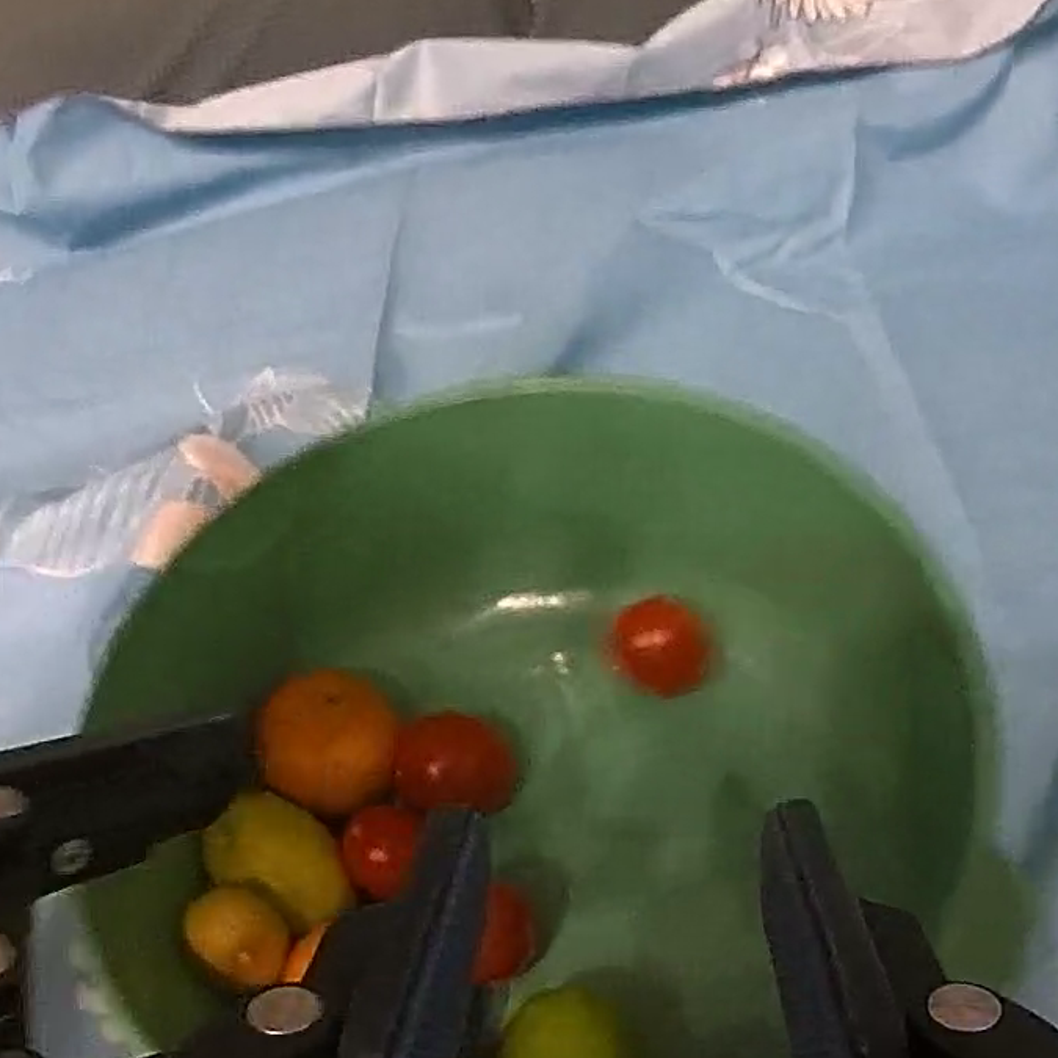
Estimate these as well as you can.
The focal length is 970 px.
If a laser dot intended for the large orange @ x=328, y=724 fell on the round red tomato @ x=659, y=640, would the dot be off to the right or left of where it should be?
right
If the aim is to nudge the large orange @ x=328, y=724 so it ends up nearer the round red tomato @ x=659, y=640, should the gripper contact the large orange @ x=328, y=724 on its left or right side from the camera's perspective?
left
